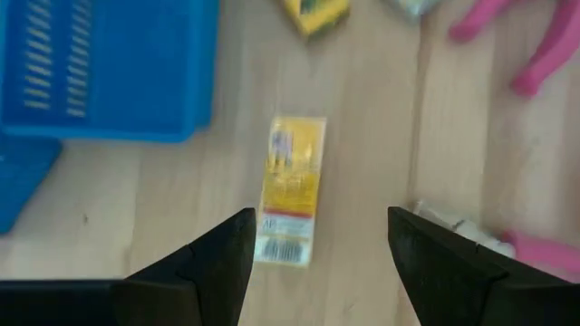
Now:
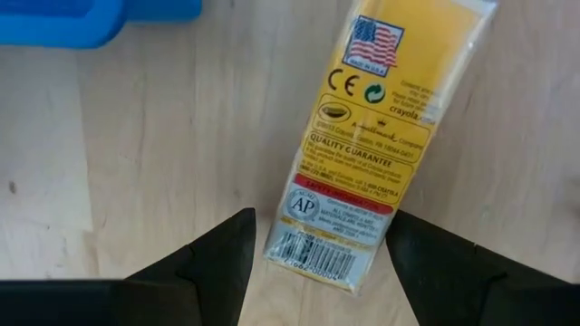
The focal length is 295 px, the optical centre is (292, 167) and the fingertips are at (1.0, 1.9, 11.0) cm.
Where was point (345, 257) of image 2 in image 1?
[296, 248]
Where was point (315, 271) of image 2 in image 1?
[283, 260]
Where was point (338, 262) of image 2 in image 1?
[293, 251]
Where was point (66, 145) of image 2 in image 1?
[124, 195]
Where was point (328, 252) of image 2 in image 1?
[287, 247]
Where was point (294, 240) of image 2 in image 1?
[268, 244]
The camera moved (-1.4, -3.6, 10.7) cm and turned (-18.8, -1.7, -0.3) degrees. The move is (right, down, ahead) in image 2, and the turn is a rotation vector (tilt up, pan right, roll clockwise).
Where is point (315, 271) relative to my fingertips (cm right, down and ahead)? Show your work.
In image 1: (283, 260)
Lens distortion: small
Without the rotation = (283, 260) rotated by (18.8, 1.7, 0.3) degrees = (292, 160)
Parallax in y = 160 − 271 = -111 px
Pixels from centre = 160 − 167 = -7 px
Depth = (focal length × move down − pixels from centre × move ahead) ÷ parallax = (295 × (-3.6) − (-7) × 10.7) ÷ (-111) = (-1062 − (-74.9)) ÷ (-111) = -987.1 ÷ (-111) = 8.9 cm
Right of the camera = (x − centre x) × depth ÷ focal length = (315 − 292) × 8.9 ÷ 295 = 0.7 cm
Down from the camera = (y − centre y) × depth ÷ focal length = (271 − 167) × 8.9 ÷ 295 = 3.1 cm
Offset = (right, down, depth) − fingertips = (0.7, 3.1, 8.9) − (1.0, 1.9, 11.0) = (-0.3, 1.2, -2.1) cm
If I closed now, would that point be between the fingertips? yes
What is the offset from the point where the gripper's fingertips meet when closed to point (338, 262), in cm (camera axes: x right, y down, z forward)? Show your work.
In image 1: (293, 251)
Lens distortion: small
Without the rotation = (293, 251) rotated by (18.8, 1.7, 0.3) degrees = (301, 152)
Parallax in y = 152 − 262 = -110 px
Pixels from centre = 152 − 167 = -15 px
Depth = (focal length × move down − pixels from centre × move ahead) ÷ parallax = (295 × (-3.6) − (-15) × 10.7) ÷ (-110) = (-1062 − (-160.5)) ÷ (-110) = -901.5 ÷ (-110) = 8.2 cm
Right of the camera = (x − centre x) × depth ÷ focal length = (338 − 292) × 8.2 ÷ 295 = 1.3 cm
Down from the camera = (y − centre y) × depth ÷ focal length = (262 − 167) × 8.2 ÷ 295 = 2.6 cm
Offset = (right, down, depth) − fingertips = (1.3, 2.6, 8.2) − (1.0, 1.9, 11.0) = (0.3, 0.7, -2.8) cm
If I closed now, would that point be between the fingertips? maybe
